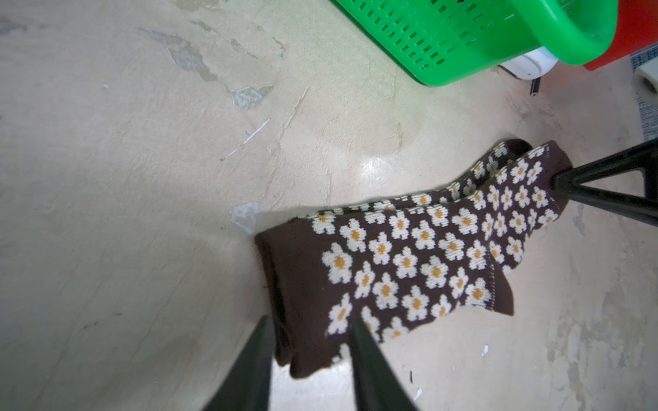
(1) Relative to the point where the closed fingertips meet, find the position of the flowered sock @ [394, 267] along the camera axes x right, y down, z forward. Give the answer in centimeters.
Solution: (5.2, -0.6, 6.4)
